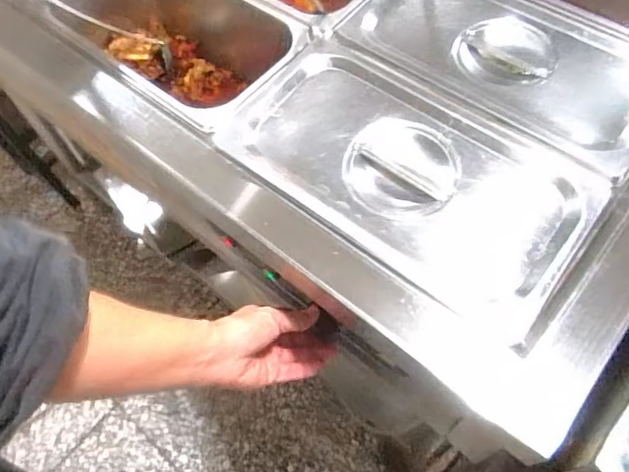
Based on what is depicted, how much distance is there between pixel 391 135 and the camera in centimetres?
49.6

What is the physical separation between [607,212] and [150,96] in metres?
0.452

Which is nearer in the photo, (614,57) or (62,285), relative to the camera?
(62,285)

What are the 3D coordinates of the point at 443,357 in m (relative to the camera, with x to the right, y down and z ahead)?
(0.096, 0.090, 0.392)

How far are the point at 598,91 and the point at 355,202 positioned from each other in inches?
10.57

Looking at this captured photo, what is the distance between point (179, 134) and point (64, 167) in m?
0.894

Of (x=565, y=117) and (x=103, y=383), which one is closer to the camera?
(x=103, y=383)

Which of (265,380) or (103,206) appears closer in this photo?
(265,380)

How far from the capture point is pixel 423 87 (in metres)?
0.522

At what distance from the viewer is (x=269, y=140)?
50.0 centimetres

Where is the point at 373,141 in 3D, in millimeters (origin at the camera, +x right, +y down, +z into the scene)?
(55, -88, 494)

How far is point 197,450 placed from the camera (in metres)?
1.113

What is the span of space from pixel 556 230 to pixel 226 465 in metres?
0.902

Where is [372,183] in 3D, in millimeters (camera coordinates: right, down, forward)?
(53, -48, 479)

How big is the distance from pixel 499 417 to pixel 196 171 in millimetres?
330

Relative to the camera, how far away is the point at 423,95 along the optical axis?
1.691ft

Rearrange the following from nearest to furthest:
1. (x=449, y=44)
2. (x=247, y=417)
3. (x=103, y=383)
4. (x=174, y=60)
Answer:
(x=103, y=383)
(x=449, y=44)
(x=174, y=60)
(x=247, y=417)

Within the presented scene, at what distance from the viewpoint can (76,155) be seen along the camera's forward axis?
1255 mm

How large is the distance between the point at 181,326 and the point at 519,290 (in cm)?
27.6

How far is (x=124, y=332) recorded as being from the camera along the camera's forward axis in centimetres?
38.9

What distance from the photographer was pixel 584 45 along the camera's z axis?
54.5 centimetres

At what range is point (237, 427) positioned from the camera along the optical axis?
112.8 centimetres

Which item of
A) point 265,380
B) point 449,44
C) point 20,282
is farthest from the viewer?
point 449,44
